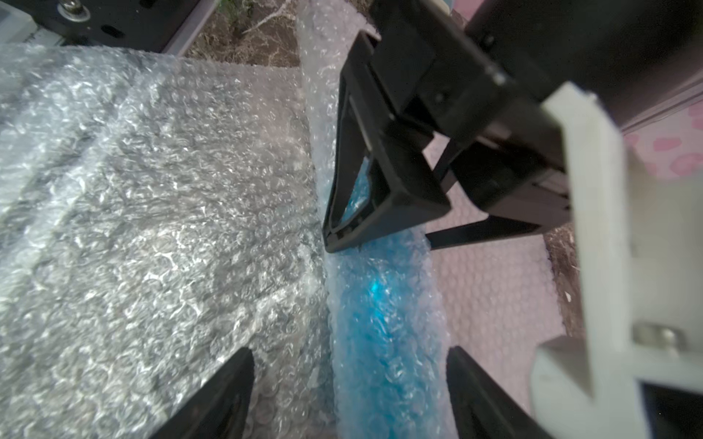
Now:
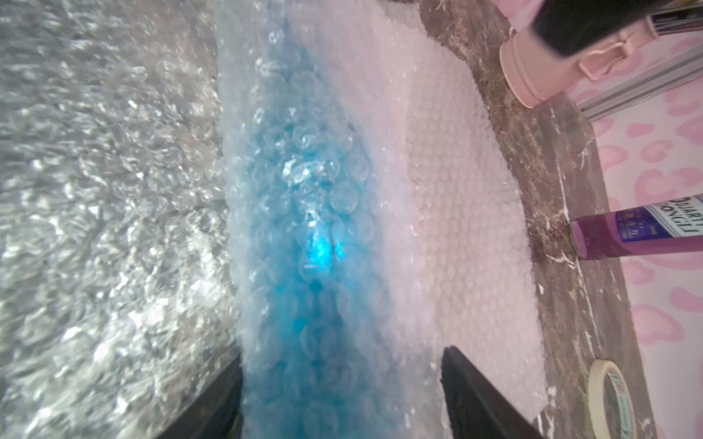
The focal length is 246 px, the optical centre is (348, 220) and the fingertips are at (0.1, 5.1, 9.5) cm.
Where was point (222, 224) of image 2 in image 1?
[315, 239]
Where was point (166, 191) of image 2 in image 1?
[284, 218]
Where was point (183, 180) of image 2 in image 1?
[292, 210]
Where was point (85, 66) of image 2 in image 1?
[242, 145]
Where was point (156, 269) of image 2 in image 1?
[282, 267]
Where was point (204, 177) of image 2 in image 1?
[304, 208]
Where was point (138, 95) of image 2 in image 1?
[268, 159]
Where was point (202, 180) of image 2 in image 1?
[302, 210]
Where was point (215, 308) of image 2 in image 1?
[315, 293]
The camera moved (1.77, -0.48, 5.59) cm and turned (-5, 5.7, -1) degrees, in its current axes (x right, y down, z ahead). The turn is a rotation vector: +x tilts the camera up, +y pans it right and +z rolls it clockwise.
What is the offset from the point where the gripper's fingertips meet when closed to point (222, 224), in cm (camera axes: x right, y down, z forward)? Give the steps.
Match in image 1: (315, 239)
Lens distortion: small
With the camera's turn undone = (315, 239) rotated by (5, -5.7, 1) degrees = (290, 217)
Shift in x = 290 − 222 = 68 px
Pixels from centre = 290 − 348 = -58 px
Depth = (focal length × move right − pixels from centre × move ahead) ÷ shift = (246 × 1.77 − (-58) × 5.59) ÷ 68 = (435.42 − (-324.22)) ÷ 68 = 759.64 ÷ 68 = 11.2 cm
Right of the camera = (x − centre x) × depth ÷ focal length = (222 − 348) × 11.2 ÷ 246 = -5.7 cm
Down from the camera = (y − centre y) × depth ÷ focal length = (224 − 220) × 11.2 ÷ 246 = 0.2 cm
From the fingertips = (right, down, depth) − fingertips = (-5.7, 0.2, 11.2) − (0.1, 5.1, 9.5) = (-5.8, -4.9, 1.7) cm
Is that point where the fingertips would close? no
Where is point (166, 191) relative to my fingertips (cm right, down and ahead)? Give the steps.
Match in image 1: (284, 218)
Lens distortion: small
With the camera's turn undone = (284, 218) rotated by (5, -5.7, 1) degrees = (257, 195)
Shift in x = 257 − 166 = 91 px
Pixels from centre = 257 − 348 = -91 px
Depth = (focal length × move right − pixels from centre × move ahead) ÷ shift = (246 × 1.77 − (-91) × 5.59) ÷ 91 = (435.42 − (-508.69)) ÷ 91 = 944.11 ÷ 91 = 10.4 cm
Right of the camera = (x − centre x) × depth ÷ focal length = (166 − 348) × 10.4 ÷ 246 = -7.7 cm
Down from the camera = (y − centre y) × depth ÷ focal length = (191 − 220) × 10.4 ÷ 246 = -1.2 cm
From the fingertips = (right, down, depth) − fingertips = (-7.7, -1.2, 10.4) − (0.1, 5.1, 9.5) = (-7.8, -6.3, 0.9) cm
Is that point where the fingertips would close? no
